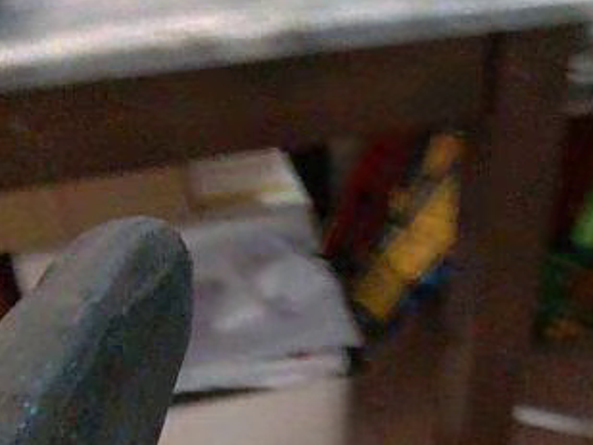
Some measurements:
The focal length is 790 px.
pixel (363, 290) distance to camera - 108.8 centimetres
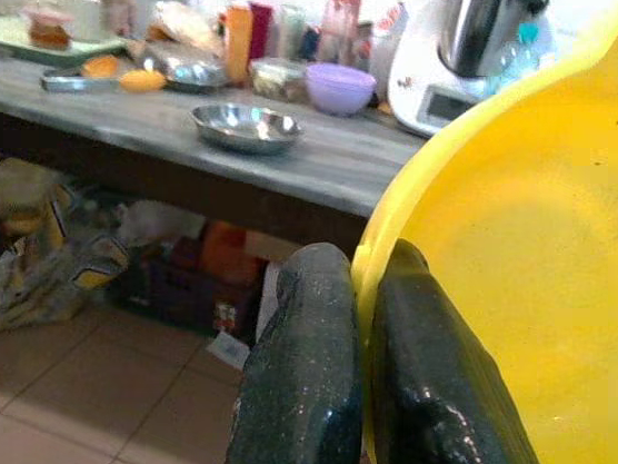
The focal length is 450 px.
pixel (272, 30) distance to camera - 114.6 centimetres
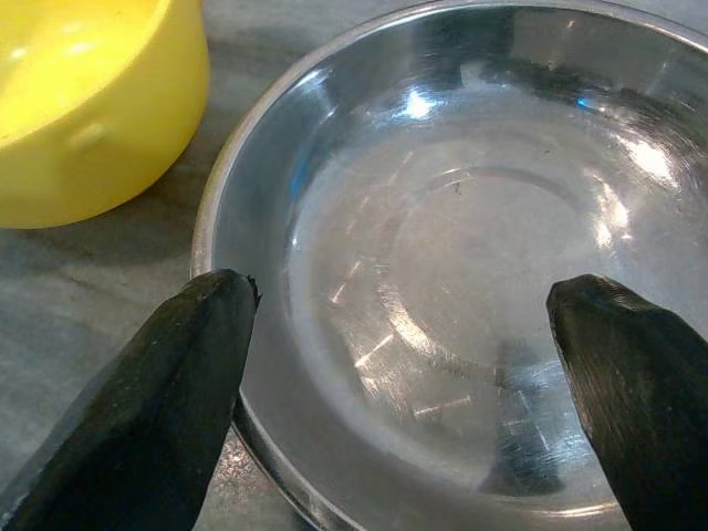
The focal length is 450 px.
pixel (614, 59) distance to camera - 14.0 centimetres
